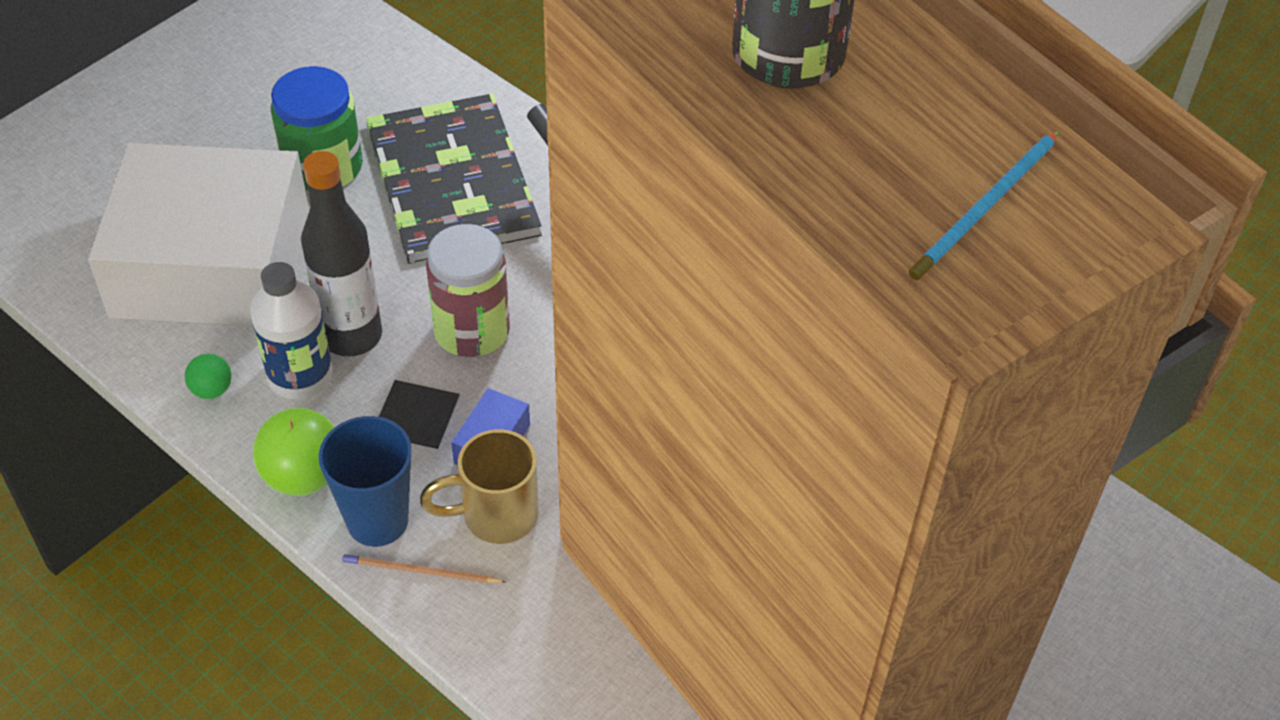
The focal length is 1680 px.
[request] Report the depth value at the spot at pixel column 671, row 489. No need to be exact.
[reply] 4 feet
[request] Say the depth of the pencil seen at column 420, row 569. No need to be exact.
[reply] 5 feet
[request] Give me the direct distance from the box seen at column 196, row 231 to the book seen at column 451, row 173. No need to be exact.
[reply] 1 foot
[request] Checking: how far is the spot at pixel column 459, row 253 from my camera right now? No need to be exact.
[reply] 5 feet
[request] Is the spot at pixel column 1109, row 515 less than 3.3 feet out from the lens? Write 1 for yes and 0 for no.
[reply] 0
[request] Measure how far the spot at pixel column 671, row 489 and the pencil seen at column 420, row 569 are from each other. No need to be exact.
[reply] 1 foot
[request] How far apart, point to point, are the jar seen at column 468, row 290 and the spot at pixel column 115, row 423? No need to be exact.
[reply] 3 feet
